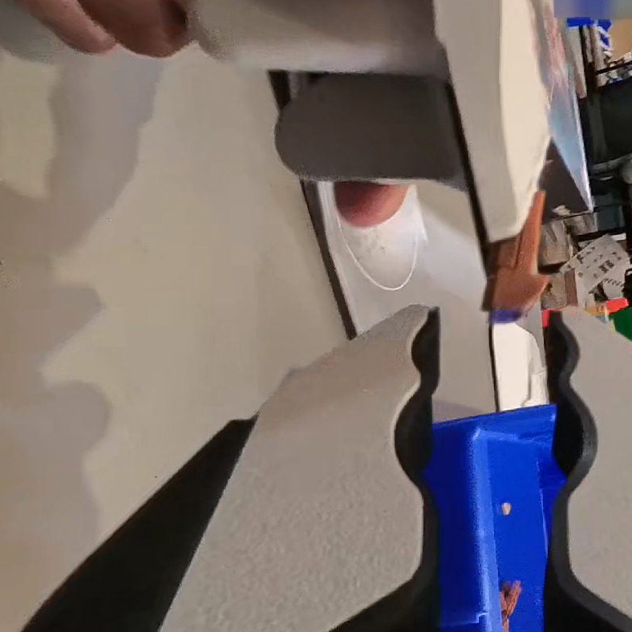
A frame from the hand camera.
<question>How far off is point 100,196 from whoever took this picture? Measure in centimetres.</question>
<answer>Approx. 21.1 cm</answer>
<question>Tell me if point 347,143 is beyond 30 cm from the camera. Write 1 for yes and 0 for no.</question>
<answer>0</answer>
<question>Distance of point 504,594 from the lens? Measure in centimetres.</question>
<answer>Approx. 33.9 cm</answer>
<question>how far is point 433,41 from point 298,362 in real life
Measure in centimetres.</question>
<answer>Approx. 17.9 cm</answer>
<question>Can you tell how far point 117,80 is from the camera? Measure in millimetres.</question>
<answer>Approx. 226 mm</answer>
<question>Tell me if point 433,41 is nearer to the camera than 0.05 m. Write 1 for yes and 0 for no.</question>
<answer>0</answer>
